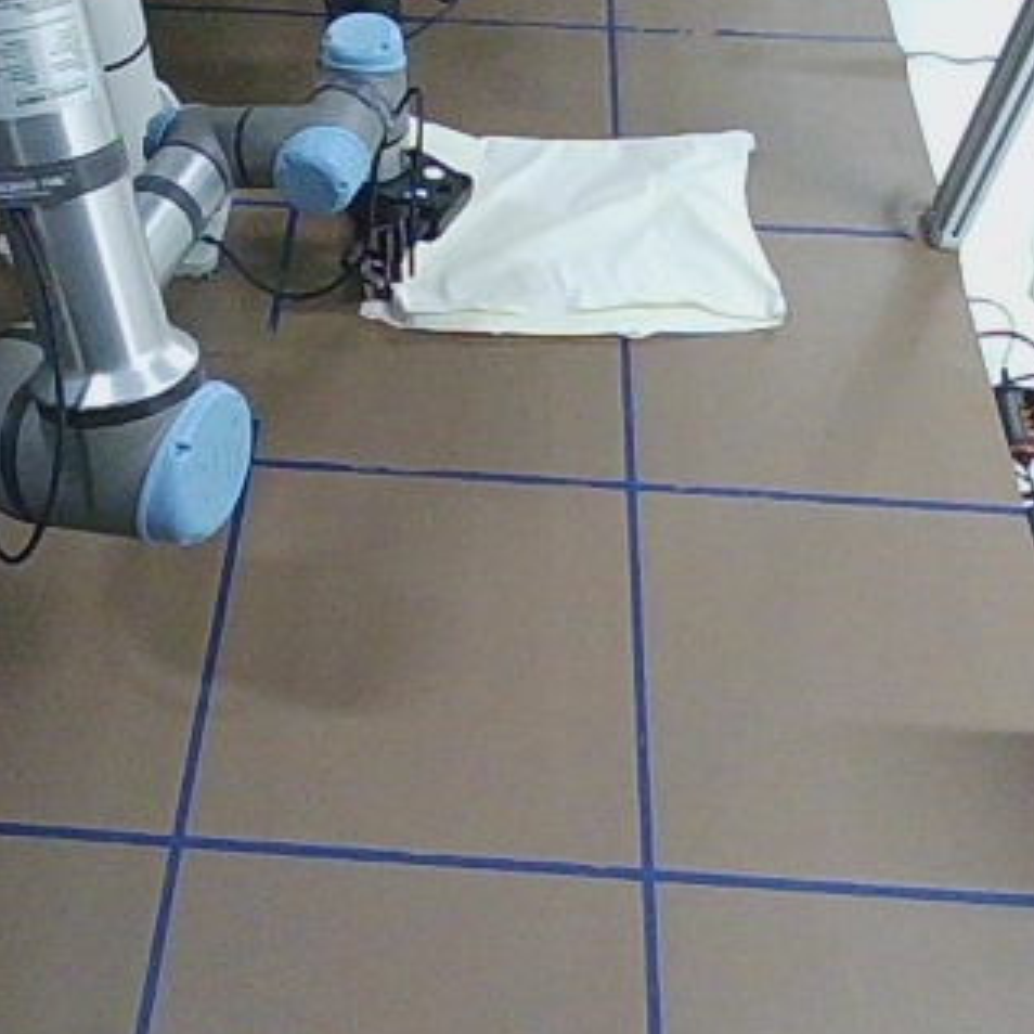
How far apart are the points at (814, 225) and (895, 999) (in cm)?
89.9
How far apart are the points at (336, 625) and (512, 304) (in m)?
0.46
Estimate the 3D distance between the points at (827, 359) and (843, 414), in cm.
8.2
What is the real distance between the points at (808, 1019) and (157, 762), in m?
0.57
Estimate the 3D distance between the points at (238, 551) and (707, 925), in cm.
54.9
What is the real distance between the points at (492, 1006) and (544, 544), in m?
0.44
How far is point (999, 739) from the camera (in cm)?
107.7
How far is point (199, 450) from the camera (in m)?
0.81
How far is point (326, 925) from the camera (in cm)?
98.2
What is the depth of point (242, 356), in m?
1.34
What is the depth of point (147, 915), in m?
0.98
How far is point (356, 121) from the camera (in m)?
1.07
